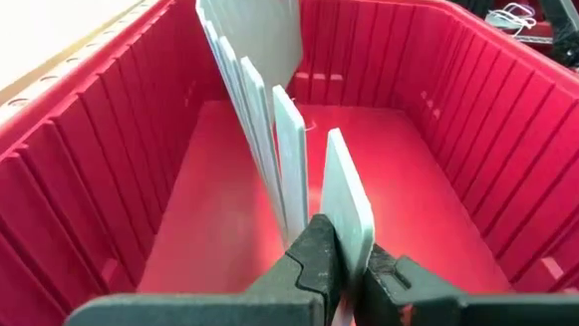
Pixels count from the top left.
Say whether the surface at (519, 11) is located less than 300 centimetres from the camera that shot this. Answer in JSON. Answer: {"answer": true}
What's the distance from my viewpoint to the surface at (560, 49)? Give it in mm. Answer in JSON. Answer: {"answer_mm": 642}
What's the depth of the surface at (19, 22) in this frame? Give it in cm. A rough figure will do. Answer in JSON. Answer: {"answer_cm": 77}
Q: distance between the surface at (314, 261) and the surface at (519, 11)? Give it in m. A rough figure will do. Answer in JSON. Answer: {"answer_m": 2.50}
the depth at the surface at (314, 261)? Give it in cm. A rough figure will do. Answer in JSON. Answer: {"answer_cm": 7}
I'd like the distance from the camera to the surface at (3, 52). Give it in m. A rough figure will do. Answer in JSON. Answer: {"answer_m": 0.64}
